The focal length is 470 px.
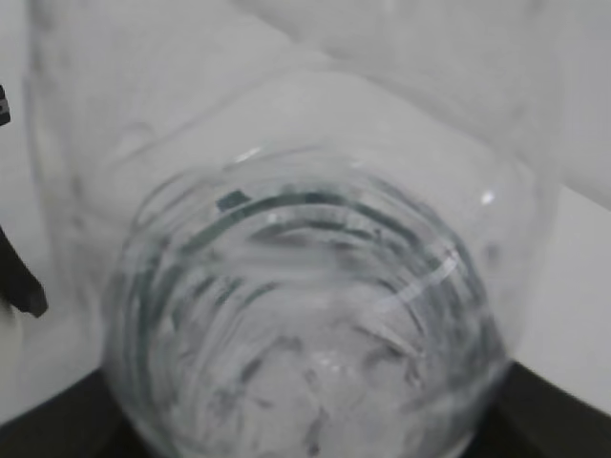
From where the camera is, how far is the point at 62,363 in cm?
26.3

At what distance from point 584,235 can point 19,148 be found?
47.5 cm

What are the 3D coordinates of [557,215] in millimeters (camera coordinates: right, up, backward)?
(220, -3, -417)

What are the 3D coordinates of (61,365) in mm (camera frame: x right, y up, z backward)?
(-136, -85, -262)

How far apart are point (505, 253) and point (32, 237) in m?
0.347

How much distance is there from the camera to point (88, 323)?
282 millimetres

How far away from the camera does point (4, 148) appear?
0.382 meters

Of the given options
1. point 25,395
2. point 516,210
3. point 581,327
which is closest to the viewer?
point 25,395

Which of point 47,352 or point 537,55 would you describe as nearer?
point 47,352

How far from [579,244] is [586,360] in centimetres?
11.5

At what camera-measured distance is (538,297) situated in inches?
13.64

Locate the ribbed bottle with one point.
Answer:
(306, 315)

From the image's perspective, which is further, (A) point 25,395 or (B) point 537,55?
(B) point 537,55

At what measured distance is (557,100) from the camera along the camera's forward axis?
16.21 inches

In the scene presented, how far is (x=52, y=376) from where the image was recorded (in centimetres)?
25.7

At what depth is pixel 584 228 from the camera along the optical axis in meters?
0.410

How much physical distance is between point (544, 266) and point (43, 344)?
1.156ft

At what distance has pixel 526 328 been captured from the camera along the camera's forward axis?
325 mm
